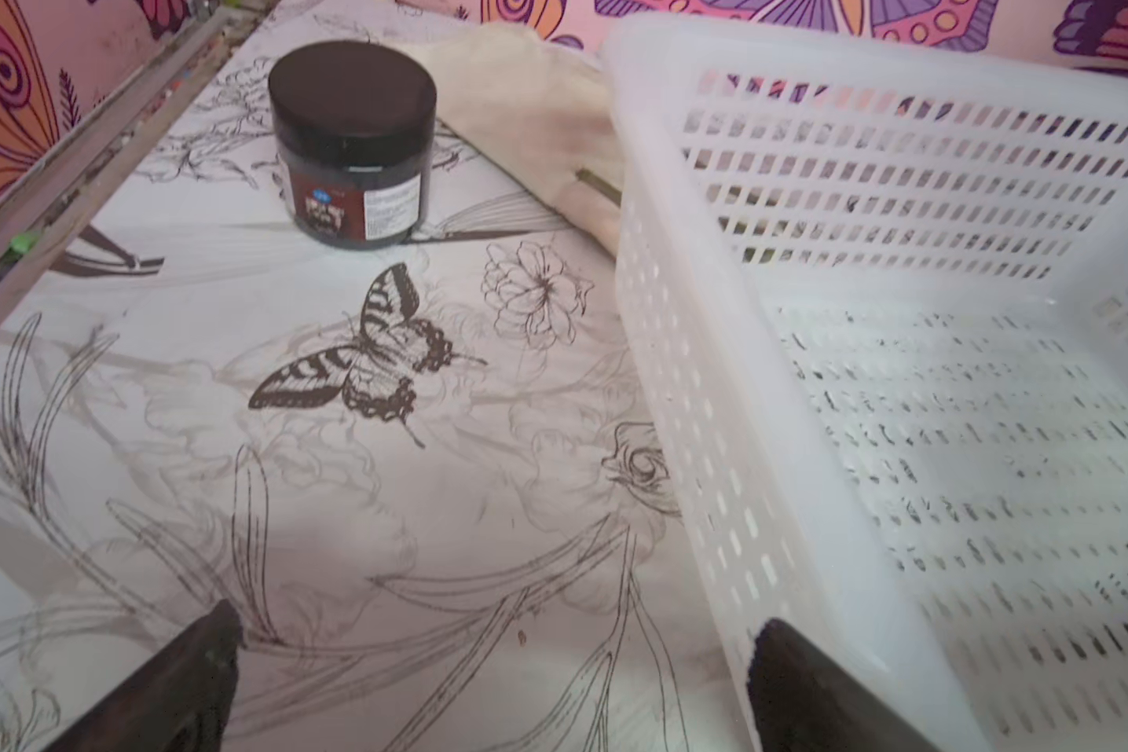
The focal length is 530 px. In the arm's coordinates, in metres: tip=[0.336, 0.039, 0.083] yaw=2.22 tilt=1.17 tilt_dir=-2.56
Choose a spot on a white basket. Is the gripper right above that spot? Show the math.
White basket: at (947, 258)
Spot straight below the gripper: (455, 709)
Error right in the picture ≈ 0.238 m
Error up in the picture ≈ 0.182 m
Picture right, in the arm's axes = (cos(yaw), sin(yaw)) = (cos(2.22), sin(2.22)) = (-0.605, 0.797)
Picture up, in the arm's axes = (-sin(yaw), cos(yaw)) = (-0.797, -0.605)
Move = error right · picture right + error up · picture up = 0.238 · (-0.605, 0.797) + 0.182 · (-0.797, -0.605) = (-0.289, 0.080) m
Target = tip + move = (0.336, 0.039) + (-0.289, 0.080) = (0.047, 0.119) m
Distance to move = √((-0.289)² + 0.080²) = 0.300 m
Lined up (within 0.02 m)? 0.300 ≥ 0.02, so no
